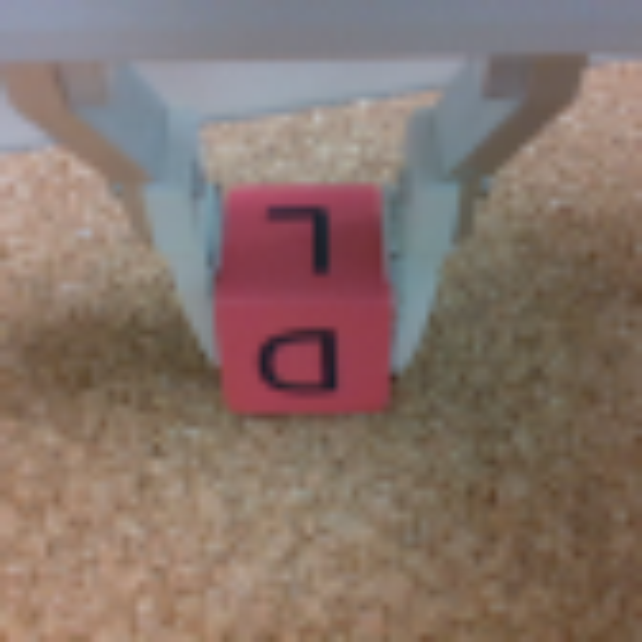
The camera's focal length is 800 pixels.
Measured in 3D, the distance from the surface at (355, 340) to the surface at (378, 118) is 10.6 cm.
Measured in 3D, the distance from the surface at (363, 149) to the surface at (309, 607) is 14.0 cm.
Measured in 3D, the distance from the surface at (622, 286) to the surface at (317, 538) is 10.0 cm.
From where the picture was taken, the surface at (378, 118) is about 25.0 cm away.
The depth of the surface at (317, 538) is 15.4 cm.
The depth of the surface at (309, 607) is 14.5 cm.
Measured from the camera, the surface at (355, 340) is 16.7 cm away.
